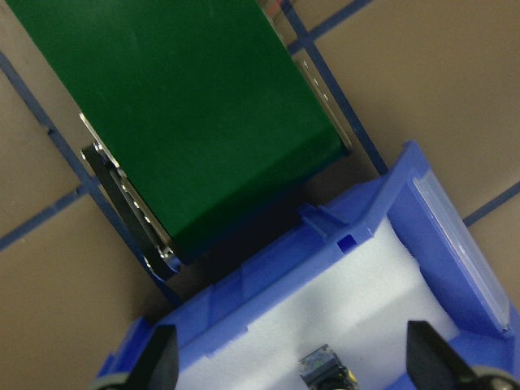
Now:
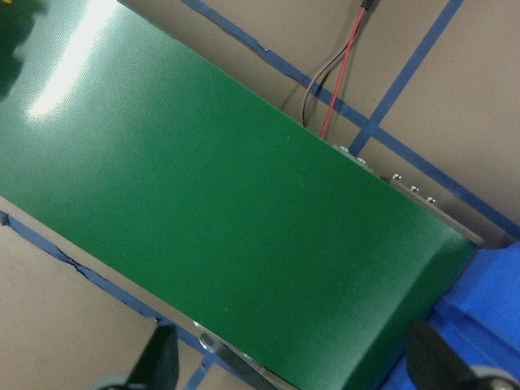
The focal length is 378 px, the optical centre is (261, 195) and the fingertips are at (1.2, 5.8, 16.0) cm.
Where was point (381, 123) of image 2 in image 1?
[317, 41]
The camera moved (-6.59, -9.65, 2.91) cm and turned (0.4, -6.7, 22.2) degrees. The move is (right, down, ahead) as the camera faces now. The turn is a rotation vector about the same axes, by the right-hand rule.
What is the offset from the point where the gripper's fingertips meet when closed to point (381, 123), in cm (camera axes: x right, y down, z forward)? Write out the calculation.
In image 1: (317, 41)
Lens distortion: small
Without the rotation = (317, 41) rotated by (-0.4, 6.7, -22.2) degrees = (298, 23)
Shift in y = 23 - 123 = -100 px
Pixels from centre = 23 - 195 = -172 px
Depth = (focal length × move down - pixels from centre × move ahead) / shift = (378 × (-9.65) - (-172) × 2.91) / (-100) = (-3647.7 - (-500.52)) / (-100) = -3147.18 / (-100) = 31.5 cm
Right of the camera = (x - centre x) × depth / focal length = (381 - 261) × 31.5 / 378 = 10.0 cm
Down from the camera = (y - centre y) × depth / focal length = (123 - 195) × 31.5 / 378 = -6.0 cm
From the fingertips = (right, down, depth) - fingertips = (10.0, -6.0, 31.5) - (1.2, 5.8, 16.0) = (8.8, -11.8, 15.5) cm
Between the fingers? no
